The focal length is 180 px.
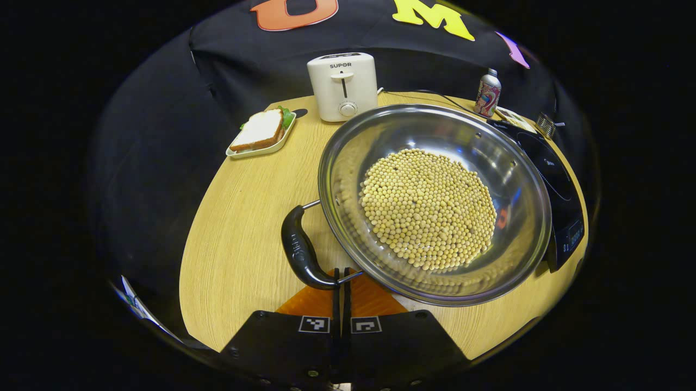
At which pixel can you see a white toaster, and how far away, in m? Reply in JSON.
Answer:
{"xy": [342, 87], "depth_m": 0.231}

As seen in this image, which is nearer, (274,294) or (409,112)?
(274,294)

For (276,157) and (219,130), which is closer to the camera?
(276,157)

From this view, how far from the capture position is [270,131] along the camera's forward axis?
26.2 centimetres

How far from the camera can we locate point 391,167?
0.223 meters

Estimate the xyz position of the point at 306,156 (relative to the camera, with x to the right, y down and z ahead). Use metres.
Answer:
(-0.063, -0.076, 0.259)

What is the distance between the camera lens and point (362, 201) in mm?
195

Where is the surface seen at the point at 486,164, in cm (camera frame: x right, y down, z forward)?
(21.3, -6.0, 19.7)

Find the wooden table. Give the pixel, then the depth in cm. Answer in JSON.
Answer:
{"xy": [239, 228], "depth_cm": 19.5}

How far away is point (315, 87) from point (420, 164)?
22.8 centimetres

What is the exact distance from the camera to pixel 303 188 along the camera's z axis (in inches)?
8.80

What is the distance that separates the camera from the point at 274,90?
17.58 inches

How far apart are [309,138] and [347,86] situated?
0.124 meters

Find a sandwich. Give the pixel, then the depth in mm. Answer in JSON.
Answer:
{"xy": [262, 133], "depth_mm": 261}

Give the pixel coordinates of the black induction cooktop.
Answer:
[549,174]

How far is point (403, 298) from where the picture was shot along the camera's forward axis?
137mm

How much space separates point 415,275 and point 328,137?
264 millimetres

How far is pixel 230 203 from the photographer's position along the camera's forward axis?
8.69 inches

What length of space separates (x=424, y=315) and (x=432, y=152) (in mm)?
243

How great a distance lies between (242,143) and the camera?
0.828 ft

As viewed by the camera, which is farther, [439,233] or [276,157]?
[276,157]

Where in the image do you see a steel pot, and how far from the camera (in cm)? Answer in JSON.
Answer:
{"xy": [353, 157], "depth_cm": 20.0}
